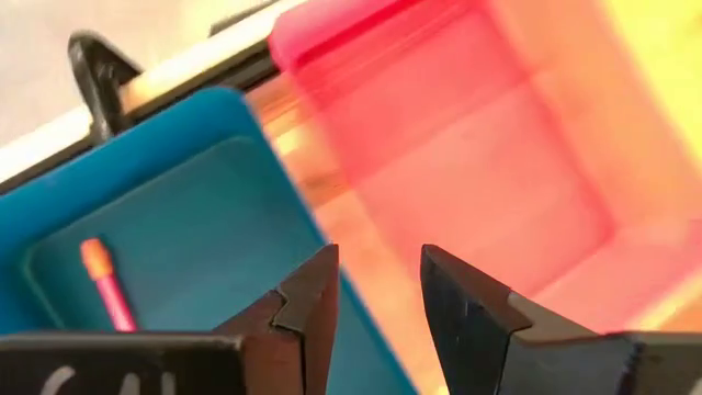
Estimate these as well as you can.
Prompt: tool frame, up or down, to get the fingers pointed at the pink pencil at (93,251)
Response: down

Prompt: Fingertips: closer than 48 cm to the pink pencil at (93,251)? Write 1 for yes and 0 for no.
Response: 1

